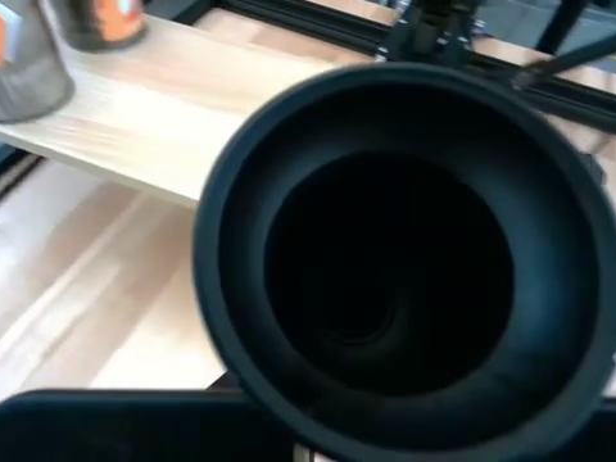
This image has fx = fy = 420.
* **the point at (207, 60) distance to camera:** 0.381 m
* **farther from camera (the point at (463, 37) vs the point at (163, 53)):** the point at (463, 37)
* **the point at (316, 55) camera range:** 0.672 m
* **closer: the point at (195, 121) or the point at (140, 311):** the point at (195, 121)
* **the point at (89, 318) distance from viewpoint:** 0.370 m
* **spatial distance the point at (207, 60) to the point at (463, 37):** 0.430 m
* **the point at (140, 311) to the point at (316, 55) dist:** 0.491 m
